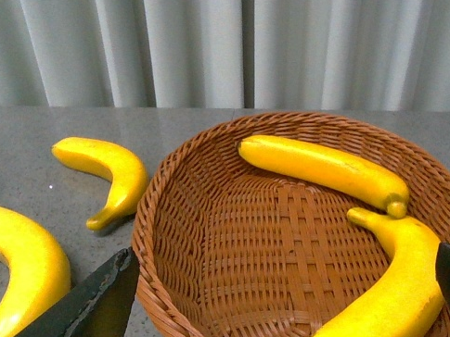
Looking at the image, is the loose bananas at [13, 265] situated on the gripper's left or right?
Left.
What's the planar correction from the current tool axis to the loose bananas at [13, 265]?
Left 176 mm / down 121 mm.
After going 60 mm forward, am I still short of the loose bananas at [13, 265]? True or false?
True.
